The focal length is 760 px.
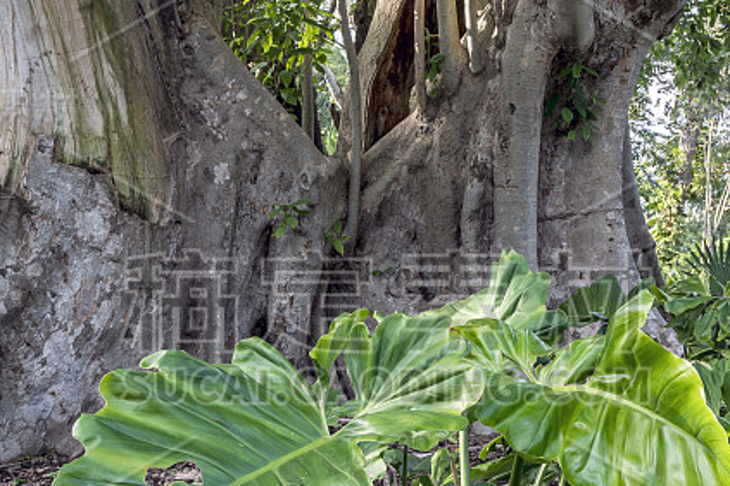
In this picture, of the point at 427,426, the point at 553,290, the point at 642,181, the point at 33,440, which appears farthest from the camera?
the point at 642,181

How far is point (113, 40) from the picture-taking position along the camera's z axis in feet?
10.1

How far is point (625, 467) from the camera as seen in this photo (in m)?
0.90

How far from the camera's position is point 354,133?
345 centimetres

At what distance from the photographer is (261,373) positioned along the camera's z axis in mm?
1149

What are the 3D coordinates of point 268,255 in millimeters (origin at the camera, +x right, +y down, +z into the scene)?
(-430, 67, 3426)

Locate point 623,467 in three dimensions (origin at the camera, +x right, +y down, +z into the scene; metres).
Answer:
(0.31, 0.27, 0.90)

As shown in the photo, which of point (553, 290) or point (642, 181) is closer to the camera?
point (553, 290)

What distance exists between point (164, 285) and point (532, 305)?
2.03m

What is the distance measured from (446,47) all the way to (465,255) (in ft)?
3.13

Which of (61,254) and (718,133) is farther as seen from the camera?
(718,133)

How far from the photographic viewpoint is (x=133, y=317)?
296cm

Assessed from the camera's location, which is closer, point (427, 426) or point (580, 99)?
point (427, 426)

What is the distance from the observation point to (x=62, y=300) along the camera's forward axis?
2828mm

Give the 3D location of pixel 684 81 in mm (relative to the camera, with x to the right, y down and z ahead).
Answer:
(2268, -1126, 5533)

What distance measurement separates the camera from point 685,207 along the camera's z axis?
514 inches

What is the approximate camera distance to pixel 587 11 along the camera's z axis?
323 centimetres

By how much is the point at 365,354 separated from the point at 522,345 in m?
0.25

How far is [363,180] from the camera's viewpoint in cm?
367

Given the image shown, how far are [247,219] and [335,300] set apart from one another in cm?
56

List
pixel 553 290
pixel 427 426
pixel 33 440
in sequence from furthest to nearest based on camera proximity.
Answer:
1. pixel 553 290
2. pixel 33 440
3. pixel 427 426

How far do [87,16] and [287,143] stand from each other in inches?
36.5

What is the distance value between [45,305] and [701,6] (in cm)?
444
